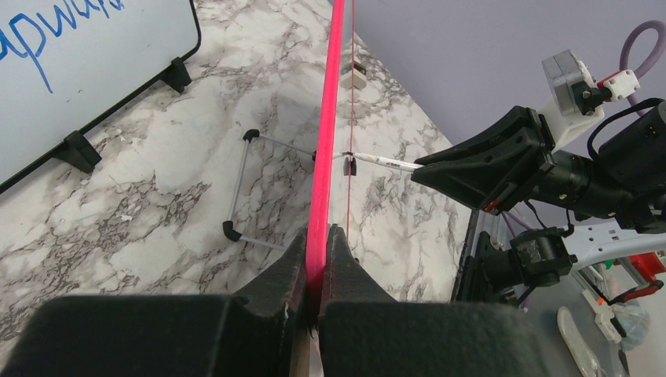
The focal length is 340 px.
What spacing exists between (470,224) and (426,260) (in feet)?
0.648

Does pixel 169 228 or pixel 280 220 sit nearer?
pixel 169 228

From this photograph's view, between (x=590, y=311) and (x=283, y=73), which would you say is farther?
(x=590, y=311)

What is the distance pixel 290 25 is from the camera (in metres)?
0.616

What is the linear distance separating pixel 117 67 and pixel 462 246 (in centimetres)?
59.0

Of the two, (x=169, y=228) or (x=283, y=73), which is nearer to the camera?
(x=169, y=228)

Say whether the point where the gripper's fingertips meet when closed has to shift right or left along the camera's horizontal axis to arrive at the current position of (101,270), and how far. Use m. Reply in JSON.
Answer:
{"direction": "left", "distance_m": 0.189}

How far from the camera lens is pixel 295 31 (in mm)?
618

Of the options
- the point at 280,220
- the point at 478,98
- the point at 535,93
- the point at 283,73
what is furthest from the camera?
the point at 478,98

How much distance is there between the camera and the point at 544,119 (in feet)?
1.059

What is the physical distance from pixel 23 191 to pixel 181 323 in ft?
1.117

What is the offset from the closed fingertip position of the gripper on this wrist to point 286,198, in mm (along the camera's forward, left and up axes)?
(285, 56, 11)

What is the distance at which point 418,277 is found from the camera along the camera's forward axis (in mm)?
524

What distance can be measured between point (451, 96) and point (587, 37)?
0.878ft

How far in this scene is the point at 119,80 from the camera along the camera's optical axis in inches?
12.84

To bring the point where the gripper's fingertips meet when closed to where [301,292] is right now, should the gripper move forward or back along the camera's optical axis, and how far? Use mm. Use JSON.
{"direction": "back", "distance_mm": 71}

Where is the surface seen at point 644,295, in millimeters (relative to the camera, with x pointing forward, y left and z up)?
(838, -768, -258)

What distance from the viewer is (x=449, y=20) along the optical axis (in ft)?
2.313

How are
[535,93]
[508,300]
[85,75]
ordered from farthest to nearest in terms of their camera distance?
1. [535,93]
2. [508,300]
3. [85,75]

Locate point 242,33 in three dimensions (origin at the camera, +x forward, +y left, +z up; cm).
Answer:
(52.6, 14.6, 24.8)

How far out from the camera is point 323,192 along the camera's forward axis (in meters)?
0.113

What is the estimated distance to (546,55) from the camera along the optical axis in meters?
0.664

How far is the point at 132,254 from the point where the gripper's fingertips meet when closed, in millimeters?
234

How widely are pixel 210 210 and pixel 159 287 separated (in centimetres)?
9.5

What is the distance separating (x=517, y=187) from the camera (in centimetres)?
33.6

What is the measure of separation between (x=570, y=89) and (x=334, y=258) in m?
0.282

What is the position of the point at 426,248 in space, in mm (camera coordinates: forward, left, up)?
(566, -150, -94)
